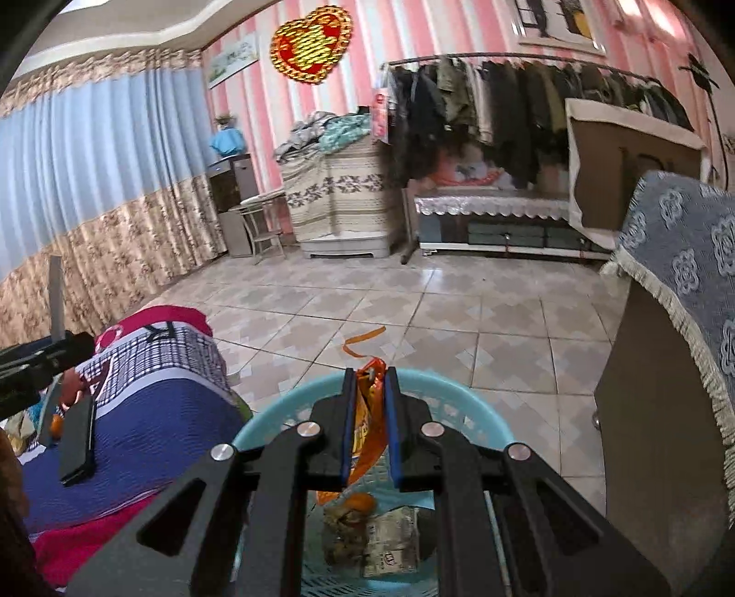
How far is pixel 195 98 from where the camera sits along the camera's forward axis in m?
2.012

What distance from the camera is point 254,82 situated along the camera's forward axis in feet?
6.390

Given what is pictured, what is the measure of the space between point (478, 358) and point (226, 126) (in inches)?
116.17

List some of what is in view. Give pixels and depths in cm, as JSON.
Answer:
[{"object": "basket", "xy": [276, 413], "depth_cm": 25.2}, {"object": "orange wrapper", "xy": [368, 432], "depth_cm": 10.7}]

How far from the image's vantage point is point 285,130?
2140 mm

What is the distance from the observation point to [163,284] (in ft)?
7.212

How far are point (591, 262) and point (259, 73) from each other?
3.175m

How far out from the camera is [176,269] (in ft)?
7.580

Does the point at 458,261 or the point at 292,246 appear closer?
the point at 458,261

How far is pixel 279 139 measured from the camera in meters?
2.204

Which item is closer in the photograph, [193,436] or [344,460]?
[344,460]

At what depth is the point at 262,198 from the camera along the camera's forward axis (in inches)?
78.03

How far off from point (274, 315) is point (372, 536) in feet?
4.343

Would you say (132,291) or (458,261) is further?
(132,291)

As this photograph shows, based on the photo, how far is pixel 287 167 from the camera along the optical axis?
71.30 inches

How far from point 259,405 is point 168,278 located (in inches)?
84.24

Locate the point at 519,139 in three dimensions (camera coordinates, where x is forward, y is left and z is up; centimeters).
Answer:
(116.0, -79.5, 85.2)

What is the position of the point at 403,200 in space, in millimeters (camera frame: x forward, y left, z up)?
(1970, -248, 733)
